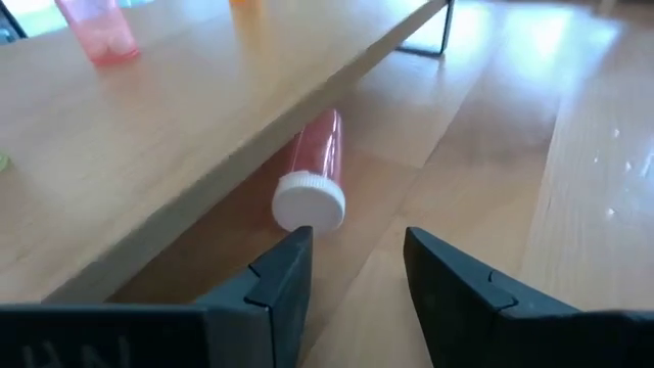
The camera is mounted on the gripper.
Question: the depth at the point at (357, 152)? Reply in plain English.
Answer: It's 186 millimeters away.

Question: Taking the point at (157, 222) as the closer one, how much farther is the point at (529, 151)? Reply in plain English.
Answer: Around 78 millimeters, I think.

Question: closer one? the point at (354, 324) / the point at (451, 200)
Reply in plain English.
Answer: The closer one is the point at (354, 324).

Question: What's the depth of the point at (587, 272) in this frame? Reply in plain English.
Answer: The camera is 118 millimeters from the point at (587, 272).

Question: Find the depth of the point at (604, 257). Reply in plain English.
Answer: Its depth is about 123 millimeters.

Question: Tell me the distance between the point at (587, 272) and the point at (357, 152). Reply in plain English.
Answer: Roughly 114 millimeters.

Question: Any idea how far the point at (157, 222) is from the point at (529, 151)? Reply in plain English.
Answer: 176 millimeters or so.

